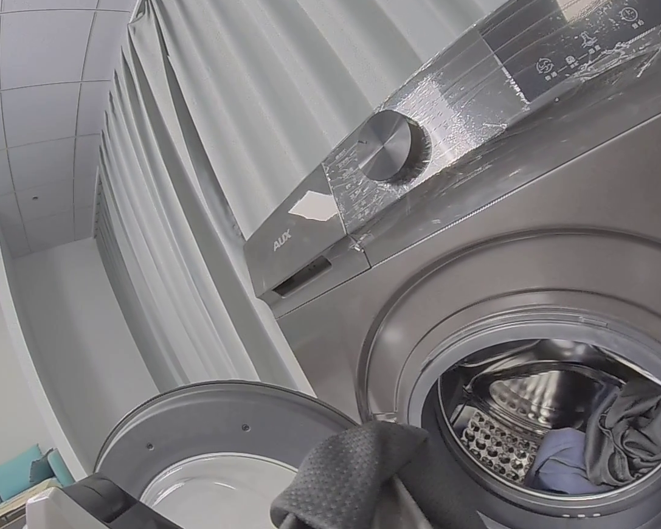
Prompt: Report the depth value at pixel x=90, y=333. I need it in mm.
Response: roughly 3364 mm

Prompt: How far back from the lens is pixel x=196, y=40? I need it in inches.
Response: roughly 52.1 in

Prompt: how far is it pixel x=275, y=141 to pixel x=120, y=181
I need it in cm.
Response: roughly 186.4 cm

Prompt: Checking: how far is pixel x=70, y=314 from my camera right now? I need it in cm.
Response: roughly 334.0 cm

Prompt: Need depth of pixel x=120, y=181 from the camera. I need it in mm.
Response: roughly 2247 mm

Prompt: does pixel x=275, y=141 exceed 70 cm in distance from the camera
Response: yes

